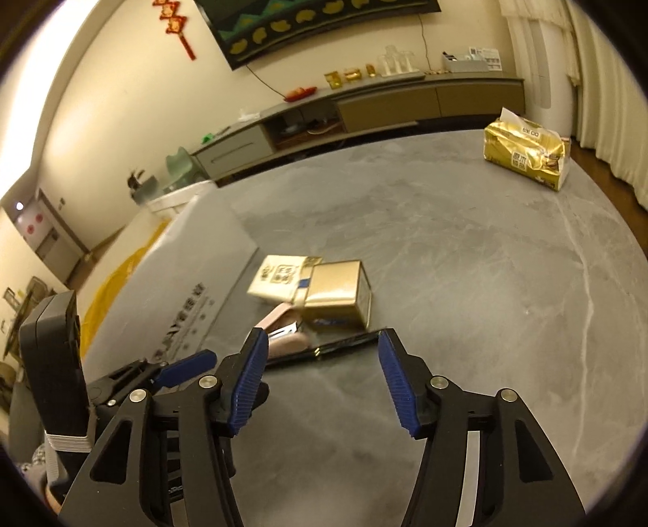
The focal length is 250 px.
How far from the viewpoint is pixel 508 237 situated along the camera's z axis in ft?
0.671

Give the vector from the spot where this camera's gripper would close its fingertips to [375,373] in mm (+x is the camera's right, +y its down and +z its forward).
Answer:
(41, 44, 49)

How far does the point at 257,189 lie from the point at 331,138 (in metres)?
1.069

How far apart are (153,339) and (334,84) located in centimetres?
155.6

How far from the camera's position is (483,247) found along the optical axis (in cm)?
21.1

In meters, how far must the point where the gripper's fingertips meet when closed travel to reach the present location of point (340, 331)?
0.078

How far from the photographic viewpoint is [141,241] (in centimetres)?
36.1

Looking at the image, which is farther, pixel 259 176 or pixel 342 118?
pixel 342 118

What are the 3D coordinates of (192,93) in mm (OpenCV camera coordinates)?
(-1013, -1371, 1412)

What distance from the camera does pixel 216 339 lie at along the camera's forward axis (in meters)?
0.259

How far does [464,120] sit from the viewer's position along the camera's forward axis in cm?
117.6

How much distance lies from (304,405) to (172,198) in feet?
1.072

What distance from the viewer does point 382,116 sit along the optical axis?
117.2 centimetres

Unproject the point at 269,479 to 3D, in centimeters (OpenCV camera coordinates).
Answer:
(-4.1, 16.8, 14.3)

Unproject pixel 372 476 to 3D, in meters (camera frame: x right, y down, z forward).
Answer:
(0.036, 0.144, 0.125)

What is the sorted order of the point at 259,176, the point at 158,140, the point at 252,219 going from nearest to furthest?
the point at 252,219 → the point at 259,176 → the point at 158,140

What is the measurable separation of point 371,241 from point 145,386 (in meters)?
0.253

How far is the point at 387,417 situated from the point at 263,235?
0.293m

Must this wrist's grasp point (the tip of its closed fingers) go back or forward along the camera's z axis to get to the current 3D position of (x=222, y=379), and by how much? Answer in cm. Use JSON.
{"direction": "back", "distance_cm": 5.1}

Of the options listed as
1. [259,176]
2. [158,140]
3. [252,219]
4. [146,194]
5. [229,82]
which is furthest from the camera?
[146,194]

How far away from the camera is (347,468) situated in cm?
13.5

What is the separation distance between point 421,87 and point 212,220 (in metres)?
1.317

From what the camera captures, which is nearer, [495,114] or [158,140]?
[495,114]

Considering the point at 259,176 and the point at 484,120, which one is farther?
the point at 484,120

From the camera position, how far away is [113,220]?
9.016 ft

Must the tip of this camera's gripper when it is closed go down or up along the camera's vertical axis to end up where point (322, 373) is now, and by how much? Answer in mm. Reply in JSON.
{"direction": "down", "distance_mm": 50}

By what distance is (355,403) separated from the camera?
6.61 inches
